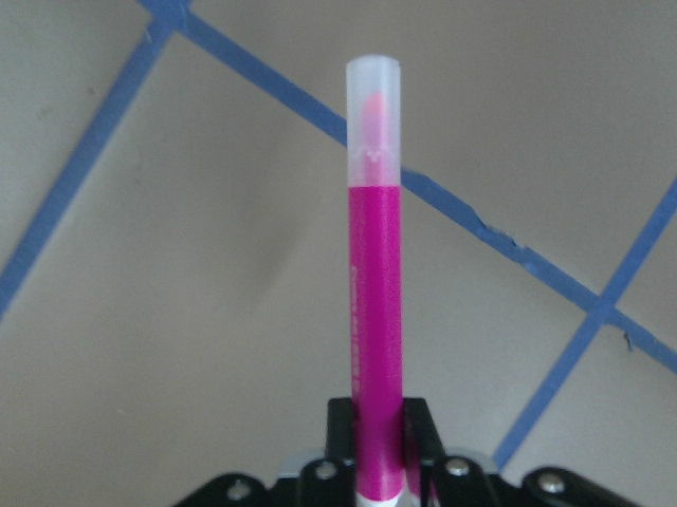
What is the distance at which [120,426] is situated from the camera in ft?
0.75

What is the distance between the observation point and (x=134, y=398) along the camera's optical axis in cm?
22.8

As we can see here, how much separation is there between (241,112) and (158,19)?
0.168 feet

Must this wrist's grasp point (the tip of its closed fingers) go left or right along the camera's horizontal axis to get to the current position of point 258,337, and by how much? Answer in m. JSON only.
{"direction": "left", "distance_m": 0.050}

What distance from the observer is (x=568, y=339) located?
0.803ft

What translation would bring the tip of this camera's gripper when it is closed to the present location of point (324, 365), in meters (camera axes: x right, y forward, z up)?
(-0.020, 0.075, 0.004)

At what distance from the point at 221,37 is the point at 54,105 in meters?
0.08

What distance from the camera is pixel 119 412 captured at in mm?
228

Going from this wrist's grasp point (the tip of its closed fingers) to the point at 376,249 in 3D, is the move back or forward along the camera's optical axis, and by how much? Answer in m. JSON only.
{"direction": "back", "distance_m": 0.022}

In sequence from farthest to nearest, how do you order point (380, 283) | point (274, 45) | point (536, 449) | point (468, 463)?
point (536, 449) → point (274, 45) → point (380, 283) → point (468, 463)

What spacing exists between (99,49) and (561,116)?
20.8 centimetres

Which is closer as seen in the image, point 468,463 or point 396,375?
point 468,463

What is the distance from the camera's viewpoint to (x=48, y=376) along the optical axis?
223 millimetres

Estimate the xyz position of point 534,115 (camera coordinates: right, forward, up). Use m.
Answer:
(0.090, 0.229, 0.064)

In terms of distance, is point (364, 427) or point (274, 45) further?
point (274, 45)

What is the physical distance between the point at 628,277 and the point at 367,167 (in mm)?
175

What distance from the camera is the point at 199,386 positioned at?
9.06 inches

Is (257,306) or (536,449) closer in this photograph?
(257,306)

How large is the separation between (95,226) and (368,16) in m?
0.15

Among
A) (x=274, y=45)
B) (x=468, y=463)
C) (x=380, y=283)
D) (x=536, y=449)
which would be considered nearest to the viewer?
(x=468, y=463)

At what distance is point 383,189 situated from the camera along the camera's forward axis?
0.14m

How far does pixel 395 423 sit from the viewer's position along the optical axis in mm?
143

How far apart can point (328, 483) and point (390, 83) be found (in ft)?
0.34

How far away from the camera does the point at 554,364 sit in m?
0.25

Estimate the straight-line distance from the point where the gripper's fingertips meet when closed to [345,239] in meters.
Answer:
0.09

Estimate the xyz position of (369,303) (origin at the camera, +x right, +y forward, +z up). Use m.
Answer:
(0.008, 0.140, -0.014)

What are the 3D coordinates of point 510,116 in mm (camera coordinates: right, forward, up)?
(79, 228, 64)
